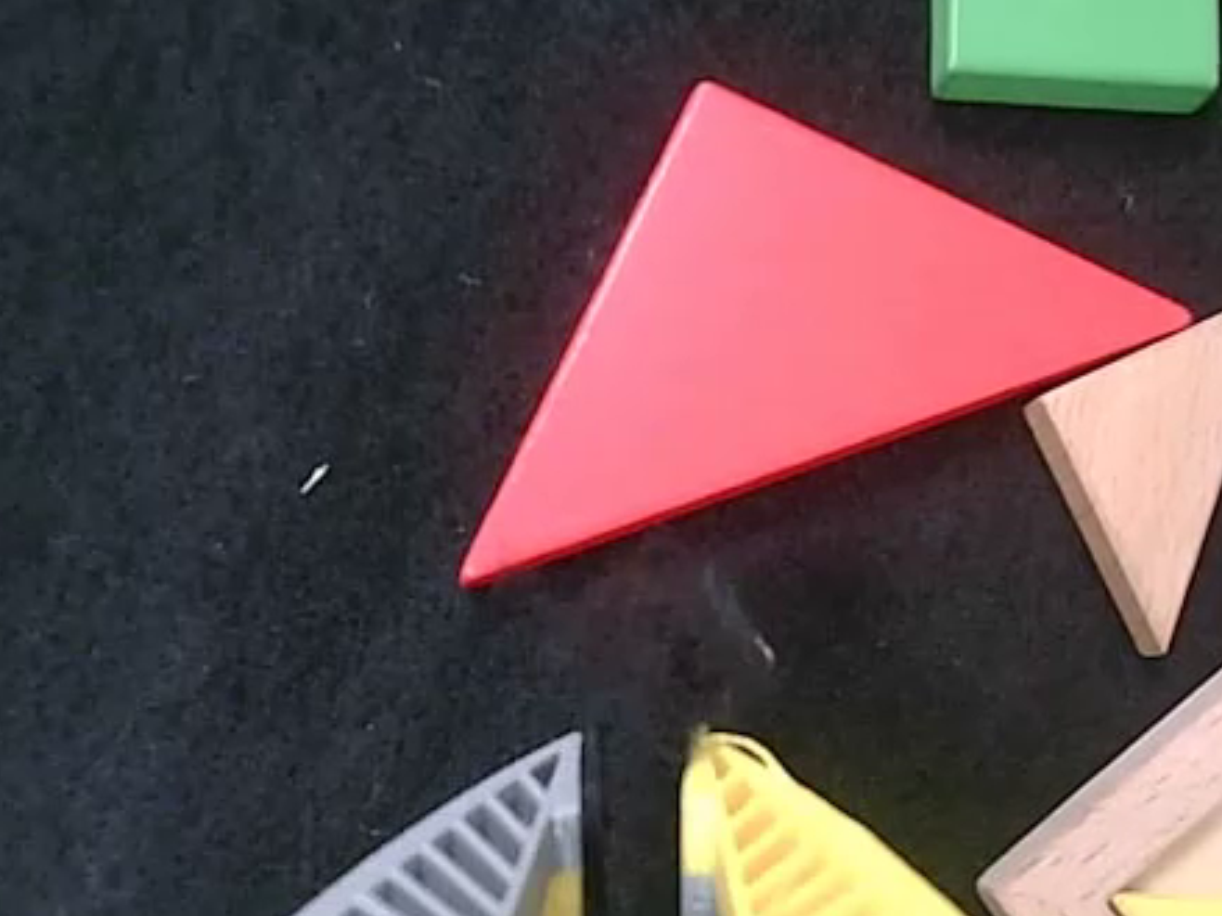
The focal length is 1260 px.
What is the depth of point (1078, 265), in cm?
15.1
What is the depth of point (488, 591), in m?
0.153
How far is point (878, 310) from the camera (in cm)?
14.9
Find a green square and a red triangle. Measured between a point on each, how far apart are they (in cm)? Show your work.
Green square: at (1075, 18), depth ≈ 15.7 cm
Red triangle: at (778, 349), depth ≈ 14.8 cm
Difference across the image ≈ 5.6 cm
Depth difference = 15.7 − 14.8 = 0.9 cm
Straight-line distance = √(difference across the image² + depth difference²) = √(5.6² + 0.9²) = 5.7 cm
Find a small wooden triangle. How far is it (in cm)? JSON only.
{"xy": [1164, 460], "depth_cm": 15.1}
